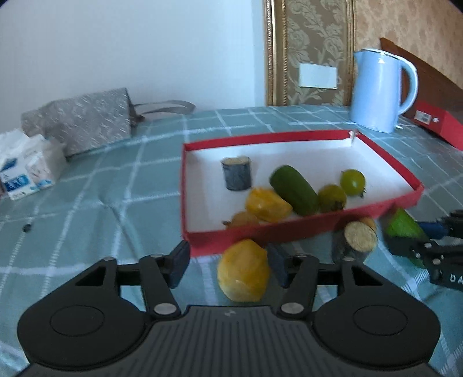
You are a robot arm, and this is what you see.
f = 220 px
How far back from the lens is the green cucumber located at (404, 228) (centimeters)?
Depth: 15.7 cm.
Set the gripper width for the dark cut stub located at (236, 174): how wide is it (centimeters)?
Somewhere near 3.3 cm.
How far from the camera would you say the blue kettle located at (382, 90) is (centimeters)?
Maybe 42.8 cm.
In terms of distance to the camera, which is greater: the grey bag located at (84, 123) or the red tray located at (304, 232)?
It's the grey bag.
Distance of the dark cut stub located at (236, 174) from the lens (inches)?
Close to 9.9 in.
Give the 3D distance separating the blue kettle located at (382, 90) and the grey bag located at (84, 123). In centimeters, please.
About 74.3 cm.
